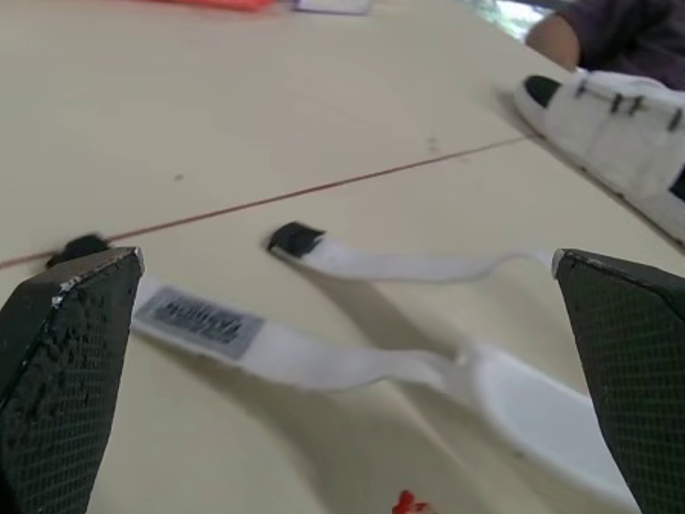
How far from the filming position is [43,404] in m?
0.063

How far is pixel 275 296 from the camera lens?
21.7 centimetres

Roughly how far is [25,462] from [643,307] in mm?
76

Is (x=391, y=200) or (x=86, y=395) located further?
(x=391, y=200)

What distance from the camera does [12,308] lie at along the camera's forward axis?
6.9cm

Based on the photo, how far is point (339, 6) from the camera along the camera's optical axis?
19.60 inches

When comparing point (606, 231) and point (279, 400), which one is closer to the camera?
point (279, 400)

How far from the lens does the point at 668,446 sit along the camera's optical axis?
7.6cm

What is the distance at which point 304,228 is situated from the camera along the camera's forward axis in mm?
250

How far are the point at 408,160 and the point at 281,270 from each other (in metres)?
0.143

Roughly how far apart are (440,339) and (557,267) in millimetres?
132

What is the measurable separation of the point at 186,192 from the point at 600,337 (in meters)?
0.187

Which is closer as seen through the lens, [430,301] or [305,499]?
[305,499]

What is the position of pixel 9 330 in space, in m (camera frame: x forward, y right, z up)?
(0.065, -0.037, -0.008)

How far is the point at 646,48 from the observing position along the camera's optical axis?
3.172 feet

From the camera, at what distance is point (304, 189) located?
278 mm

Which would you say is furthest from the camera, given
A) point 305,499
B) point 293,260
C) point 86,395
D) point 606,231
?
point 606,231

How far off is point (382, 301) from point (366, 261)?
2.2 centimetres

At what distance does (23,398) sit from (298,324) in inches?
6.01

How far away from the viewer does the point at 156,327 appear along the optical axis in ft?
0.605

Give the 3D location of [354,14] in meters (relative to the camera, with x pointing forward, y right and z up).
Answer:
(0.518, 0.010, 0.213)

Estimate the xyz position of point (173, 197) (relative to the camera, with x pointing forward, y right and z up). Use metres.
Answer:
(0.239, -0.069, 0.024)

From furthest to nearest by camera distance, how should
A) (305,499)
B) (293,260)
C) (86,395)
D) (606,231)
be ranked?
(606,231)
(293,260)
(305,499)
(86,395)
